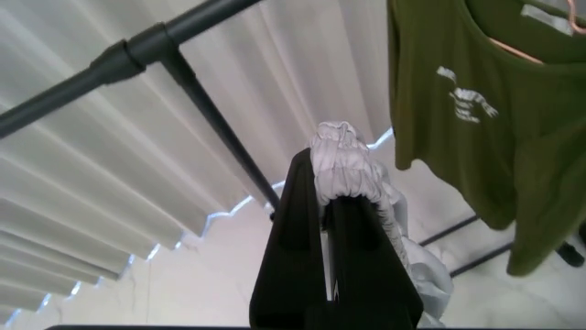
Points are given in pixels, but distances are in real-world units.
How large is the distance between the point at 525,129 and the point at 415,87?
0.194 meters

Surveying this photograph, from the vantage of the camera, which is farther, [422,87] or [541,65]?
[422,87]

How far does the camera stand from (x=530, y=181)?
51.2 cm

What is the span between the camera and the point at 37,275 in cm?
146.5

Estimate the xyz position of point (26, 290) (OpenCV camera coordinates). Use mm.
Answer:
(-1384, 643, 1531)

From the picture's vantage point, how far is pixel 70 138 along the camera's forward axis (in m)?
1.026

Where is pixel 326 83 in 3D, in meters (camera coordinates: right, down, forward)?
(0.142, -0.333, 1.188)

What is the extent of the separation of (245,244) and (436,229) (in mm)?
864

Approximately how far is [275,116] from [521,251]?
0.926 meters

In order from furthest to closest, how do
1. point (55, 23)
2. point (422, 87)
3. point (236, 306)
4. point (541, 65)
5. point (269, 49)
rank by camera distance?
point (236, 306) > point (269, 49) > point (55, 23) > point (422, 87) > point (541, 65)

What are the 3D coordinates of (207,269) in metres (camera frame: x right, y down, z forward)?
(-0.411, 0.507, 1.455)

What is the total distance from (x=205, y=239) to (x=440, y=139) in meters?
1.285

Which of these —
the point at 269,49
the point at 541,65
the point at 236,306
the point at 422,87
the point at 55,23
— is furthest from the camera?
the point at 236,306

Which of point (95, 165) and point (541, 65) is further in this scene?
point (95, 165)

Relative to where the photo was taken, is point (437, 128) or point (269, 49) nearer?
point (437, 128)

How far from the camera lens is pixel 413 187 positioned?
4.370 ft

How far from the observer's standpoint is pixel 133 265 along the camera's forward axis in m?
1.625

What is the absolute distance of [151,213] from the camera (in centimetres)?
140.2

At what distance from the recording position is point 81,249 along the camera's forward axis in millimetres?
1404

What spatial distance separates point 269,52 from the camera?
1033 mm

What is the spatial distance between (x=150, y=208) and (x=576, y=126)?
145.6 cm

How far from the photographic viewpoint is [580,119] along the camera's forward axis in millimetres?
413

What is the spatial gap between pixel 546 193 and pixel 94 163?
133.3cm
